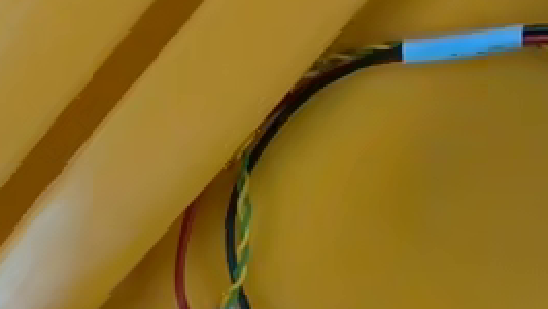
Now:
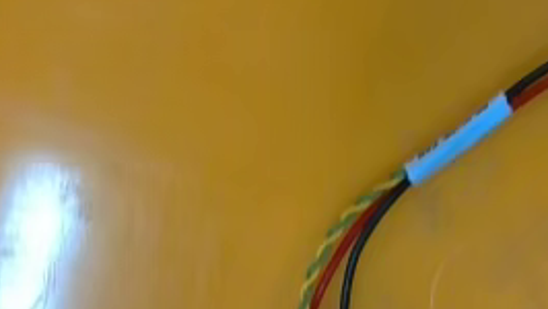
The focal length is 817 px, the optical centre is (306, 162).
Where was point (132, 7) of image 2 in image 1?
[362, 281]
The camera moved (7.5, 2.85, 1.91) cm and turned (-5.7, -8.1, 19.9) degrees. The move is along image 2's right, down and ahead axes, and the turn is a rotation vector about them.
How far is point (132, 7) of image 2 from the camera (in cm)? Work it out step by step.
Same point in image 1: (362, 281)
Lens distortion: small
With the camera's turn undone = (362, 281) rotated by (5.7, 8.1, -19.9) degrees = (501, 156)
Parallax in x = 501 - 132 = 369 px
Pixels from centre = 501 - 306 = 195 px
Depth = (focal length · move right - pixels from centre · move ahead) / parallax = (817 · 7.5 - 195 · 1.91) / 369 = (6127.5 - 372.45) / 369 = 5755.05 / 369 = 15.6 cm
